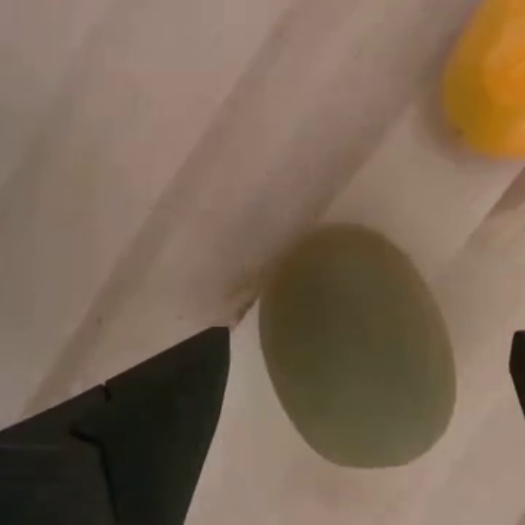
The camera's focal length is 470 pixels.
Prompt: Where does the olive-green oval fruit at (356,346) sit laterally compared with the fingertips? (in cm)
Response: 0.5 cm left

Prompt: wrist cam: the olive-green oval fruit at (356,346) above or below the jaws' center line, how far
(in cm)
Response: 0.8 cm down

Prompt: How far does the arm still need to advance before the fingertips are even with the olive-green oval fruit at (356,346)? (in cm)
Response: 1.3 cm

